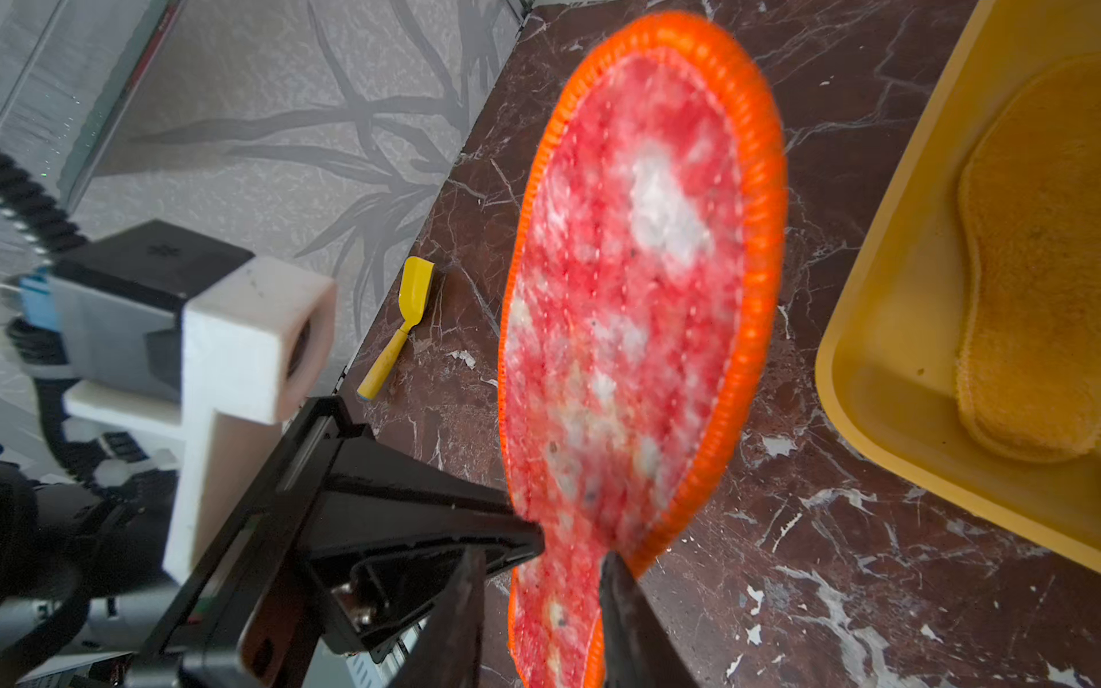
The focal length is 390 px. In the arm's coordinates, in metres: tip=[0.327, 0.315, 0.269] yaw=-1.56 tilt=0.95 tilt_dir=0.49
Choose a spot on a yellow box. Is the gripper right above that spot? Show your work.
Yellow box: at (885, 368)
Spot straight below the gripper: (594, 552)
Offset right in the picture ≈ 0.116 m
Offset up in the picture ≈ 0.091 m
Picture right, in the arm's axes = (cos(yaw), sin(yaw)) = (cos(-1.56), sin(-1.56)) = (0.011, -1.000)
Picture up, in the arm's axes = (-sin(yaw), cos(yaw)) = (1.000, 0.011)
Move = offset right × picture right + offset up × picture up = 0.116 × (0.011, -1.000) + 0.091 × (1.000, 0.011) = (0.092, -0.115) m
New position = tip + move = (0.327, 0.315) + (0.092, -0.115) = (0.419, 0.200) m
Distance to move = √(0.092² + (-0.115)²) = 0.147 m
Lined up (within 0.02 m)? 0.147 ≥ 0.02, so no
